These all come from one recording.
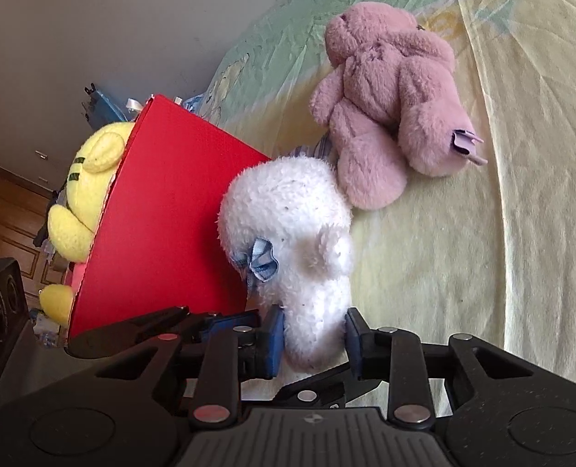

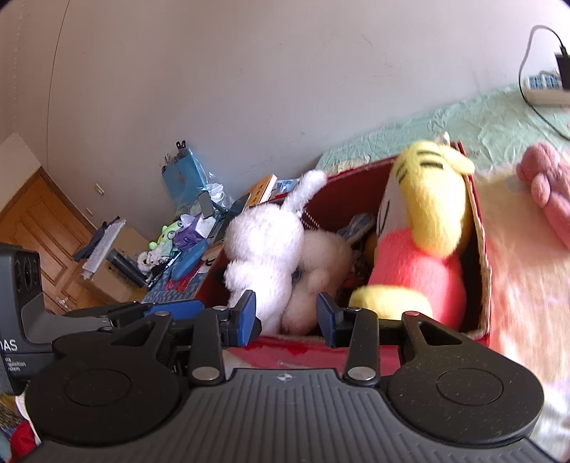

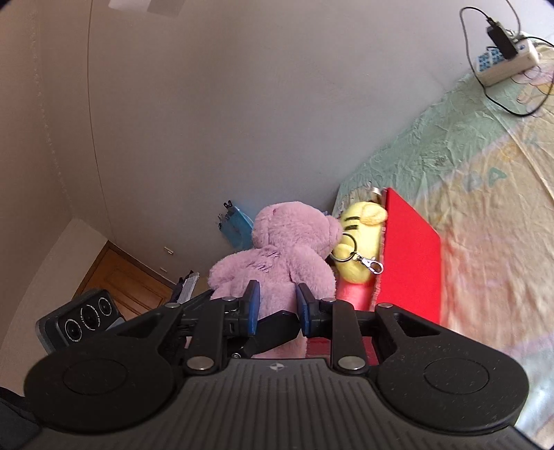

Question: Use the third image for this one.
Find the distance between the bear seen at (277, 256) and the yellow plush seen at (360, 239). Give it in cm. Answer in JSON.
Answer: {"result_cm": 13.1}

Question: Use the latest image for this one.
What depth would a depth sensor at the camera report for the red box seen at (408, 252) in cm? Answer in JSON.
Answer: {"result_cm": 27.3}

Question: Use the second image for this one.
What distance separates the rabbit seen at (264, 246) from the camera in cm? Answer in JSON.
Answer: {"result_cm": 22.7}

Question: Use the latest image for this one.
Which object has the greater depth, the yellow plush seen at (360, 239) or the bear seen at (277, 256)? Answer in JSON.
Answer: {"result": "yellow plush"}

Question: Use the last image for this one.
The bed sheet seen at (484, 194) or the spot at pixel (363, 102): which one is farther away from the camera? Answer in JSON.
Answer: {"result": "spot at pixel (363, 102)"}

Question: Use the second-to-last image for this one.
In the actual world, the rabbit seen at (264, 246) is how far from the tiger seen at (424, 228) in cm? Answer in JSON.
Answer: {"result_cm": 13.4}

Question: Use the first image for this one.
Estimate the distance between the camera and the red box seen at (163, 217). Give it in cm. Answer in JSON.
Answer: {"result_cm": 23.1}

